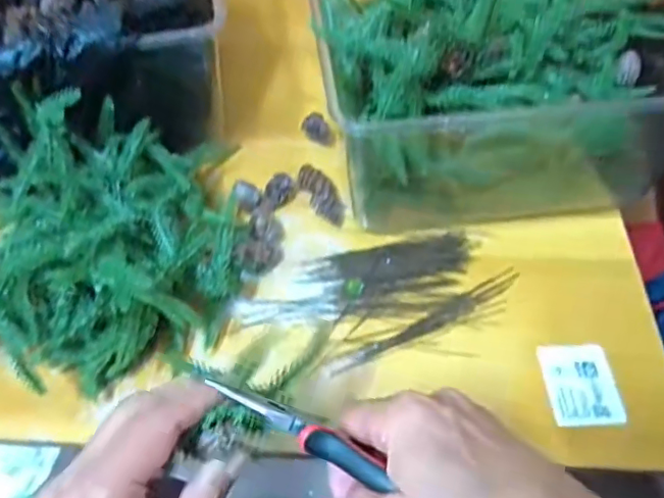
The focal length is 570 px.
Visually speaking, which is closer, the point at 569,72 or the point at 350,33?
the point at 350,33

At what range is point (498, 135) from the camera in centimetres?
43.0

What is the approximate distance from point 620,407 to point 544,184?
176 millimetres

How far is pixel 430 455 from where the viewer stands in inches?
8.58

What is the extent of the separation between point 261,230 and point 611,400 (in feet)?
0.962

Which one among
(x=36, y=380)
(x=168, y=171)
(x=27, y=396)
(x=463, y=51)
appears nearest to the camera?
(x=36, y=380)

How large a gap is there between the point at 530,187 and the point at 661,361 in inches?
6.41

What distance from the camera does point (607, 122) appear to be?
412 mm

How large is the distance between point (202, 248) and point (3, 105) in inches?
7.54

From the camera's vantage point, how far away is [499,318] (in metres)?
0.444

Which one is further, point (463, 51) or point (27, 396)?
point (27, 396)

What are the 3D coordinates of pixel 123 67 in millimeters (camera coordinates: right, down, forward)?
(-160, -139, 437)

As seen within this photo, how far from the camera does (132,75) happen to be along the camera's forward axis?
447mm

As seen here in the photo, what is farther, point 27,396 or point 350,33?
point 27,396

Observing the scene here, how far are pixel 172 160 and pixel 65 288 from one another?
144mm

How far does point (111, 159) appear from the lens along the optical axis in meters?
0.432

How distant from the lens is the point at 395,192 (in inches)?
19.99

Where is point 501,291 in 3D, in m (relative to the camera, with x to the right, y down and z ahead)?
(0.136, 0.034, 0.458)

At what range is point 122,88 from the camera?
449 mm

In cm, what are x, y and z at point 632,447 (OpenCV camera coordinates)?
(20.1, 13.2, 38.0)

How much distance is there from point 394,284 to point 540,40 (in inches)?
8.80

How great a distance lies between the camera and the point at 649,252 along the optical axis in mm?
1032

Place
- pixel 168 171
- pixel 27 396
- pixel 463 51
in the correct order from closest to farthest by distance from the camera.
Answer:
pixel 463 51, pixel 168 171, pixel 27 396
